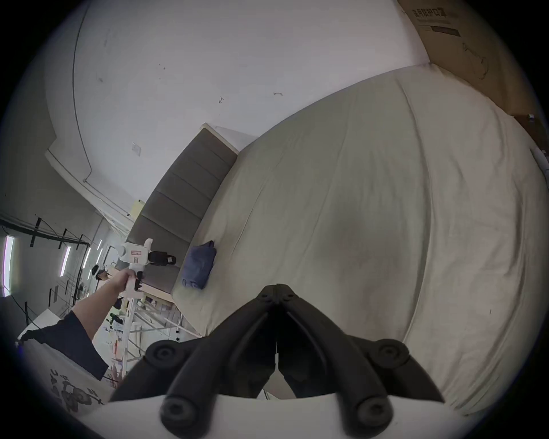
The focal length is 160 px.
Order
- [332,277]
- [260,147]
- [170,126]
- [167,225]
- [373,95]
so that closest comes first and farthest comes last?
[332,277], [373,95], [167,225], [260,147], [170,126]

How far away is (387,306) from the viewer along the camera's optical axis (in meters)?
0.169

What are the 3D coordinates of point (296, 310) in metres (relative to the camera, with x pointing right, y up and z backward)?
(0.011, -0.047, -0.076)

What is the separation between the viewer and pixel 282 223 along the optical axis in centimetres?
41.2

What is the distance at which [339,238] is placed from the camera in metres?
0.282

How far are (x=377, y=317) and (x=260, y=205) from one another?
44.5cm

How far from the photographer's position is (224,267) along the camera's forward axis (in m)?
0.487

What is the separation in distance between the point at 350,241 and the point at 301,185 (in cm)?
22.9

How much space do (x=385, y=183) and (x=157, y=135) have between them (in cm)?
187.1

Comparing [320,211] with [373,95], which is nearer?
[320,211]

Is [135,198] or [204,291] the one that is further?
[135,198]

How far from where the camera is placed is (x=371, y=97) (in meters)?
0.428

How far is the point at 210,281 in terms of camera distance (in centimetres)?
49.7

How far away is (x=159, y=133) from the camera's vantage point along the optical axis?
1.198 m

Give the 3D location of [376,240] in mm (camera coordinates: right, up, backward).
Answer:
(167, -34, -231)

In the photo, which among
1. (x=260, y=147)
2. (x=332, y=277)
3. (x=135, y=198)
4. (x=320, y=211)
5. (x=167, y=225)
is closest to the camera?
(x=332, y=277)

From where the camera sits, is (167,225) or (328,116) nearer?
(328,116)

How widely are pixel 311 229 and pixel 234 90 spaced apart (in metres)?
1.016

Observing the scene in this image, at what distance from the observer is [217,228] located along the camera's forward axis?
2.236ft

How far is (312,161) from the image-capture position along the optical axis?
463 mm

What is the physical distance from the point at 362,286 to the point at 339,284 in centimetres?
3.8

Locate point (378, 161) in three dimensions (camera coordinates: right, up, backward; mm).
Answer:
(231, 129, -297)

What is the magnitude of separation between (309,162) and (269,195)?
16.5 centimetres
